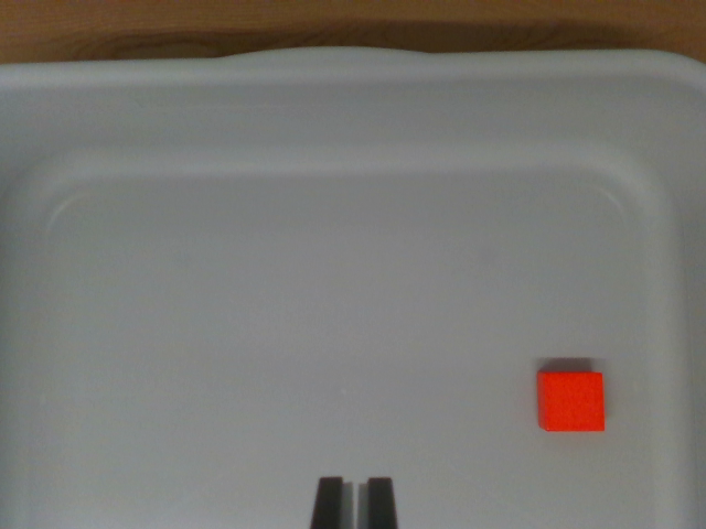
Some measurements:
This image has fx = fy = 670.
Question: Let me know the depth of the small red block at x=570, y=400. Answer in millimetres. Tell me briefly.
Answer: In camera coordinates, the small red block at x=570, y=400 has a depth of 510 mm.

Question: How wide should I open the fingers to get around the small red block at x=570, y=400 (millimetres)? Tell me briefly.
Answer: The true width of the small red block at x=570, y=400 is 47 mm.

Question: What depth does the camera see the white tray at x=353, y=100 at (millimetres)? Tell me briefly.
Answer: The z-distance from the camera to the white tray at x=353, y=100 is 482 mm.

